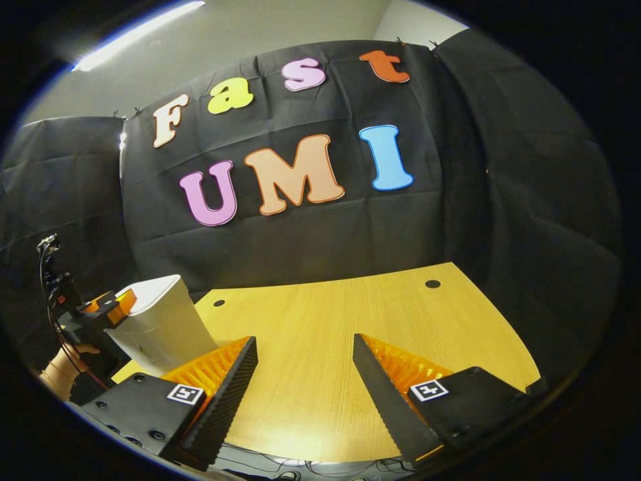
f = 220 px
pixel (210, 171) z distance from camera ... 36 inches.
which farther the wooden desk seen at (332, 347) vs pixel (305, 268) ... Pixel (305, 268).
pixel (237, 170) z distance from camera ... 36 inches.
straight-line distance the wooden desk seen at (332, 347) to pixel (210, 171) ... 39 inches.
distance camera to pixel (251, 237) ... 39 inches.
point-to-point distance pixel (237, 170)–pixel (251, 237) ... 14 inches.
